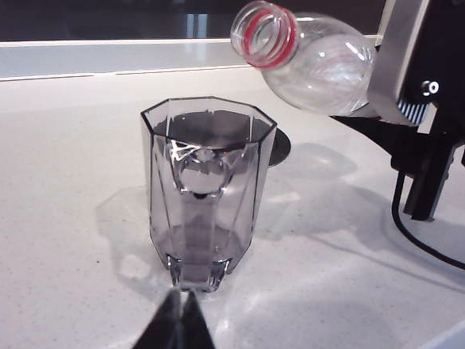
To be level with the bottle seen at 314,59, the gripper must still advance 15.2 centimetres.
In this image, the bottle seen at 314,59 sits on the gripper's right.
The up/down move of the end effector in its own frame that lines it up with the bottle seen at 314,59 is 2.7 centimetres up.
